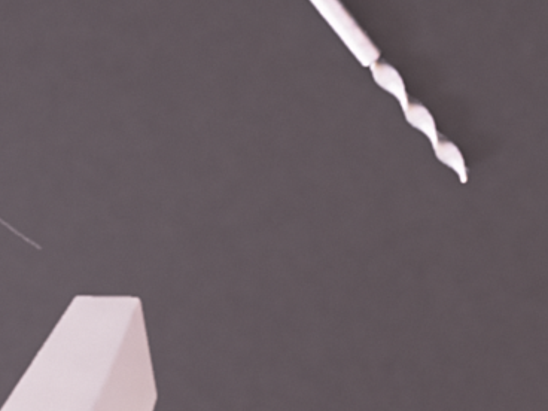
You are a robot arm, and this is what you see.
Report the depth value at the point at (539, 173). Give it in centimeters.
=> Approximately 17.4 cm
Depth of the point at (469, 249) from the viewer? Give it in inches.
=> Approximately 7.4 in
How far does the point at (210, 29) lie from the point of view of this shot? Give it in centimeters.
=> Approximately 16.1 cm
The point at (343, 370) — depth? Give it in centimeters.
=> Approximately 21.9 cm
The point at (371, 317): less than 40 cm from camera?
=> Yes
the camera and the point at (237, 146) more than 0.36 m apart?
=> No
